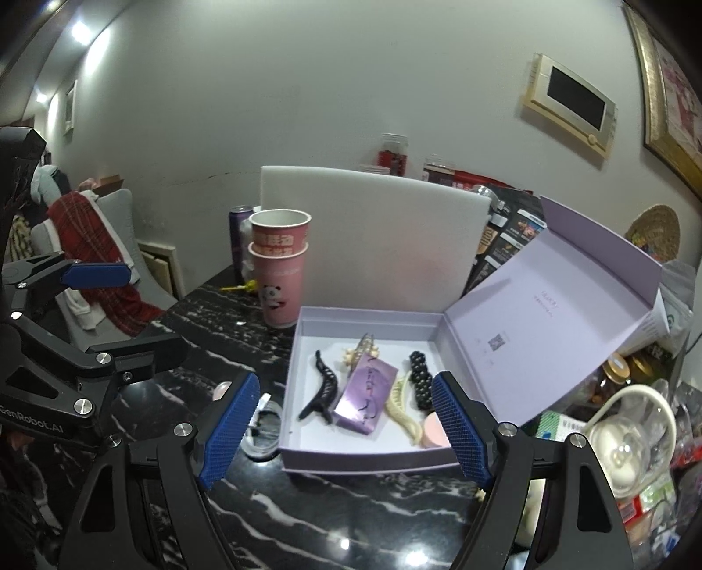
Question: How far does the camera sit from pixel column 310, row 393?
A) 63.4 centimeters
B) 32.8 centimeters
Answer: B

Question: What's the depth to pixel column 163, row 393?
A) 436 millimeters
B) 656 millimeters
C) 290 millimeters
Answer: C

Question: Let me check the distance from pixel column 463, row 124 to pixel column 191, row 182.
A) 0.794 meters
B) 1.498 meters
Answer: A

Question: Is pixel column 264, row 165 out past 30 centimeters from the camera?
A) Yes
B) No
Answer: A

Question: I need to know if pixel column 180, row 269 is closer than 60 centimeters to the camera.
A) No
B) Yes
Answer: A

